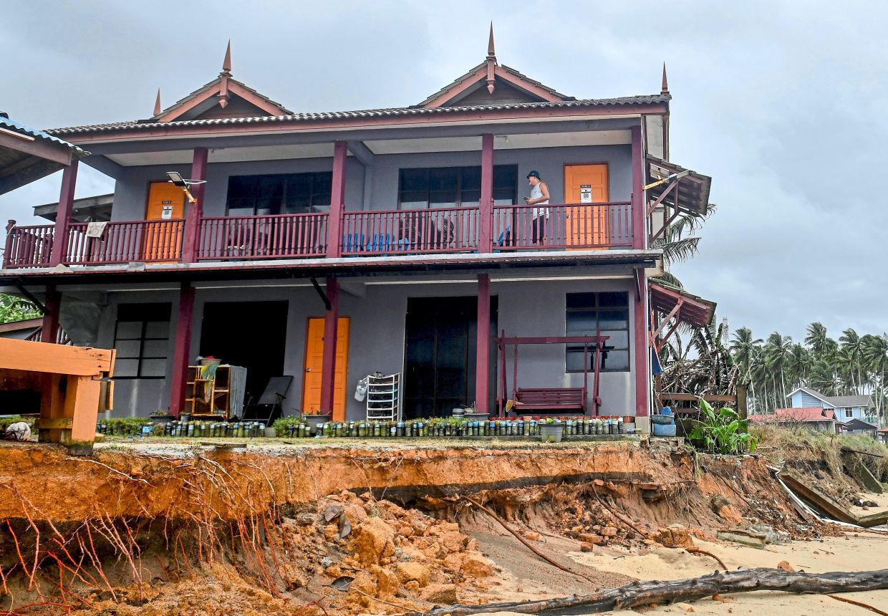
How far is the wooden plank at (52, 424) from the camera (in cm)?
509.4
